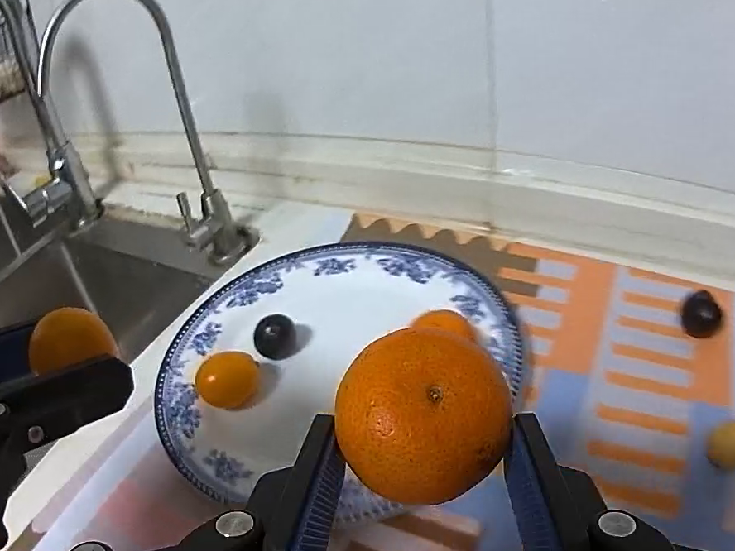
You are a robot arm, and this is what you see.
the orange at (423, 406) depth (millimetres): 99
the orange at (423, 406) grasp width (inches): 1.5
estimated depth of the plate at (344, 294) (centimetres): 34.1
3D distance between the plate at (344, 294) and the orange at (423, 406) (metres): 0.248
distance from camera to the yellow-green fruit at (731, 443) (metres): 0.204
